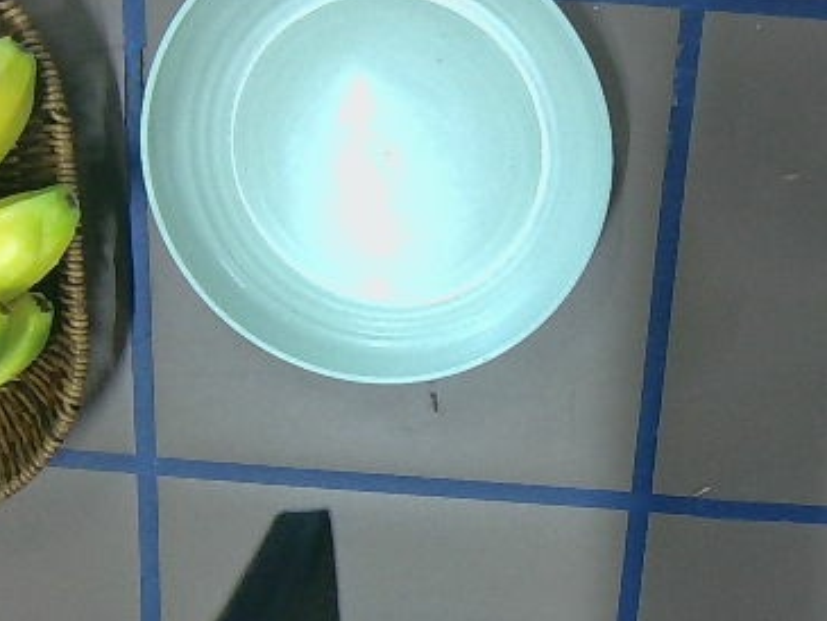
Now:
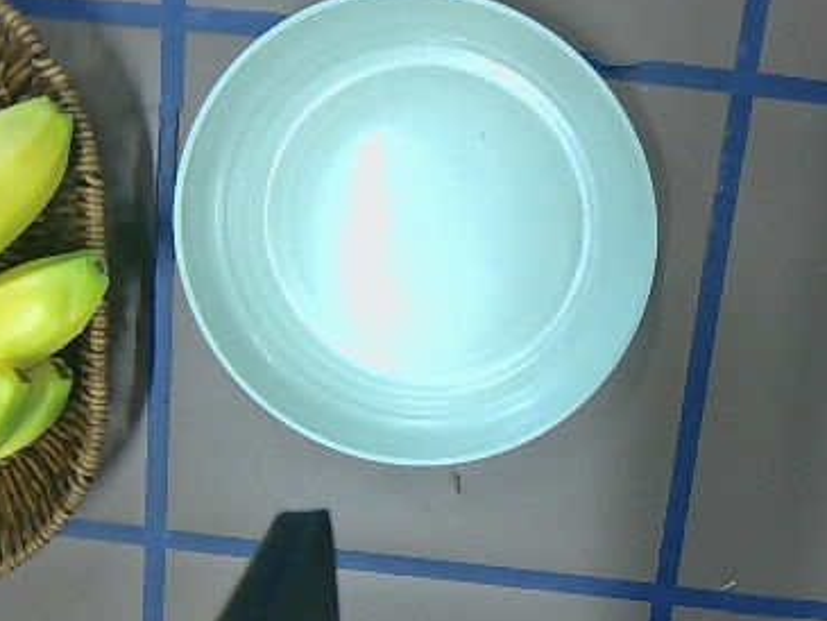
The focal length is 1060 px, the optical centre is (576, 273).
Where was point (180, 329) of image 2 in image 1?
[156, 262]
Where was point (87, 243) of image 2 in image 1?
[58, 179]
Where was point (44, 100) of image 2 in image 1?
[6, 41]
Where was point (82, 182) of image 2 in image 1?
[50, 120]
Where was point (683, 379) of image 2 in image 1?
[647, 293]
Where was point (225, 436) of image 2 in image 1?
[207, 365]
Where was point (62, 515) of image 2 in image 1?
[52, 443]
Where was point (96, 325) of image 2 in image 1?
[72, 257]
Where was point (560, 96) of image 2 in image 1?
[512, 17]
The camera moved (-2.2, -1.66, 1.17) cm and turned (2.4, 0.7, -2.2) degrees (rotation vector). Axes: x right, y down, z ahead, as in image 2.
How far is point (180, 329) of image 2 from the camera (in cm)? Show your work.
In image 1: (156, 262)
Lens distortion: small
Corrected for the turn = (156, 262) rotated by (-2.4, -0.7, 2.2) degrees = (141, 290)
Parallax in x = 141 − 180 = -39 px
Pixels from centre = 141 − 576 = -435 px
Depth = (focal length × move right − pixels from centre × move ahead) / parallax = (1060 × (-2.2) − (-435) × 1.17) / (-39) = (-2332 − (-508.95)) / (-39) = -1823.05 / (-39) = 46.7 cm
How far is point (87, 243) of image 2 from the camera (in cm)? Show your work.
In image 1: (58, 179)
Lens distortion: small
Corrected for the turn = (58, 179) rotated by (-2.4, -0.7, 2.2) degrees = (47, 203)
Parallax in x = 47 − 87 = -40 px
Pixels from centre = 47 − 576 = -529 px
Depth = (focal length × move right − pixels from centre × move ahead) / parallax = (1060 × (-2.2) − (-529) × 1.17) / (-40) = (-2332 − (-618.93)) / (-40) = -1713.07 / (-40) = 42.8 cm
